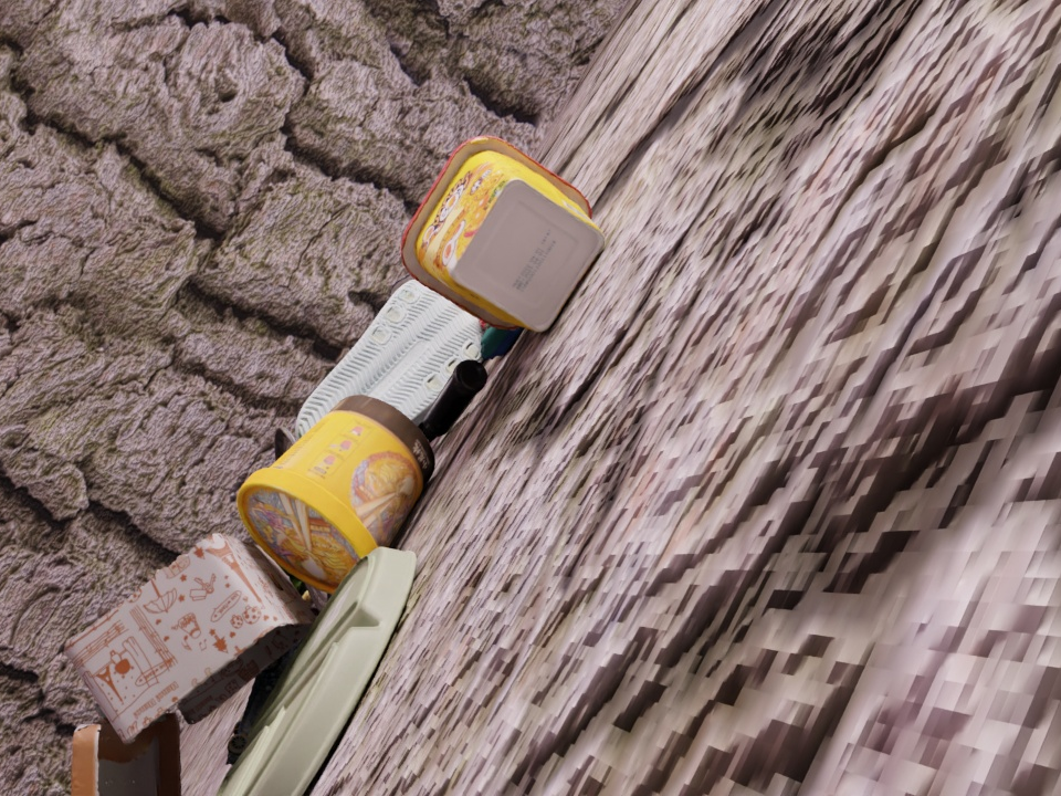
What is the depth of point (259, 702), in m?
0.815
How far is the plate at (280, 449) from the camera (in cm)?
93.4
